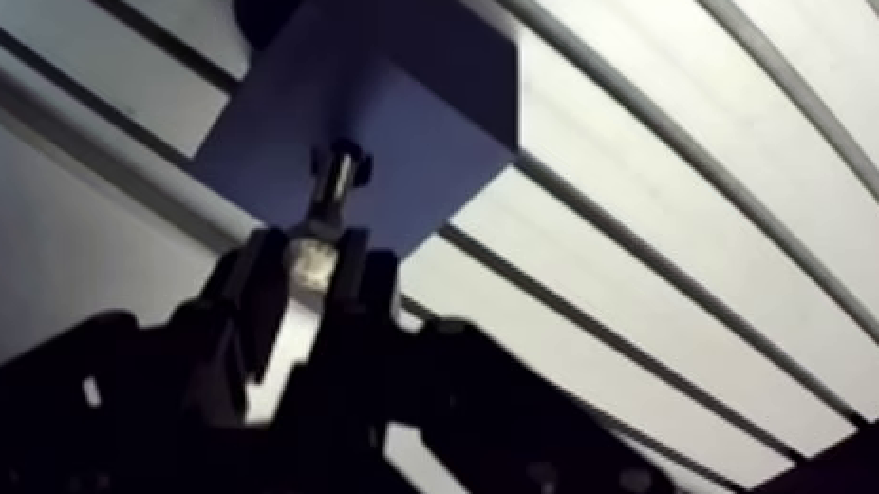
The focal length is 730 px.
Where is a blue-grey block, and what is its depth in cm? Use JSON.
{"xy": [386, 67], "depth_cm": 19.5}
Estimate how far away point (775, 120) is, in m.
0.270
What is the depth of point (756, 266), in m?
0.318
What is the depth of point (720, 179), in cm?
29.9
